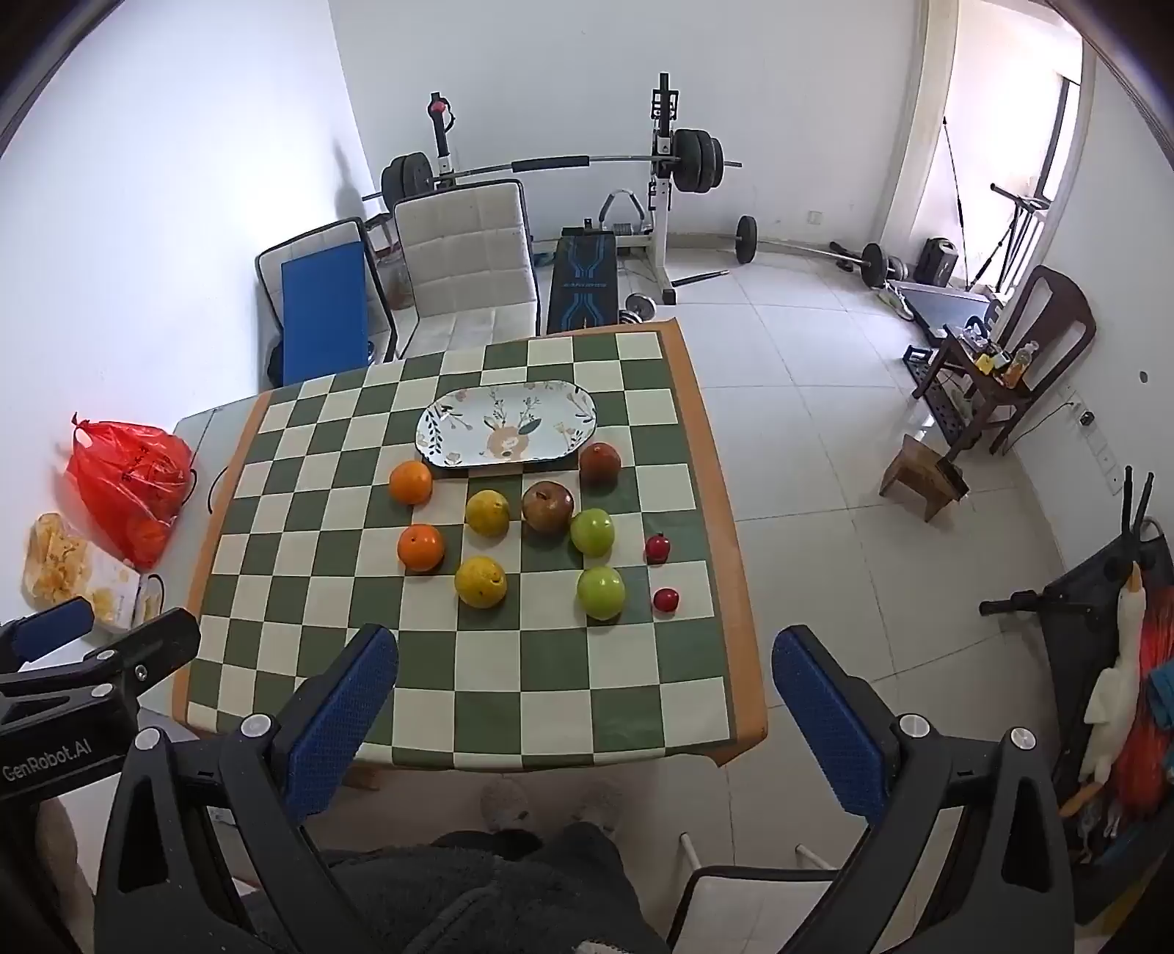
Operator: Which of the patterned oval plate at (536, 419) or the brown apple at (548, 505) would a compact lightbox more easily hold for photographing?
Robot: the brown apple
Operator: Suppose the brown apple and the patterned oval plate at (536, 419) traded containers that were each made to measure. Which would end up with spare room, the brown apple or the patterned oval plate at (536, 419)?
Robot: the brown apple
